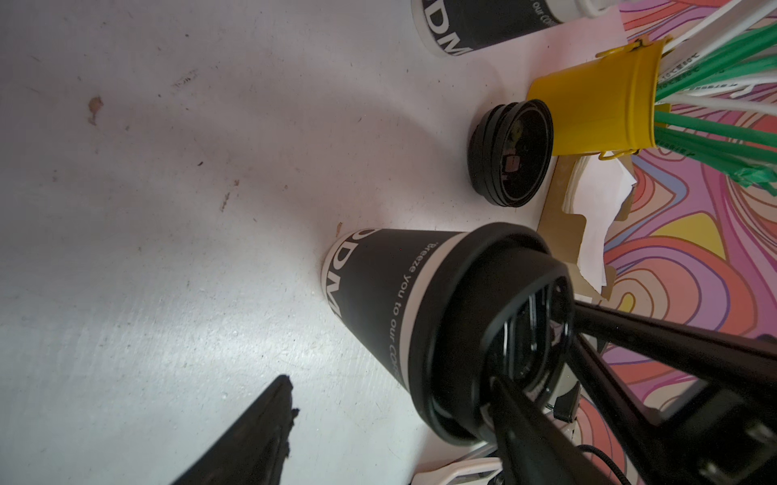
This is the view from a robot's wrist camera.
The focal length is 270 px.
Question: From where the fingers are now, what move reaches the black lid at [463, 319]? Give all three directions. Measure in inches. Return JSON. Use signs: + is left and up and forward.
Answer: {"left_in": -1.0, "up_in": 0.8, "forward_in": 0.5}

